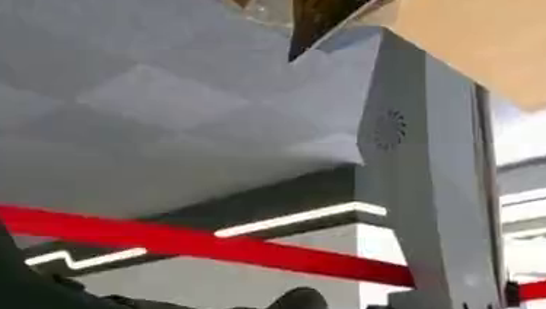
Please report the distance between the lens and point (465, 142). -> ~1.44 metres
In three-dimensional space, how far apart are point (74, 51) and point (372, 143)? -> ~1.23 metres
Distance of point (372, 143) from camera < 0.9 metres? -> no
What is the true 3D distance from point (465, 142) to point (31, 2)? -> ~1.30 metres
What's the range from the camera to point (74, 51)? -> ~2.25 metres
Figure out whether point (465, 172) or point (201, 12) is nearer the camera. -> point (465, 172)
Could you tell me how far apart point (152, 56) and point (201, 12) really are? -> ~0.37 metres
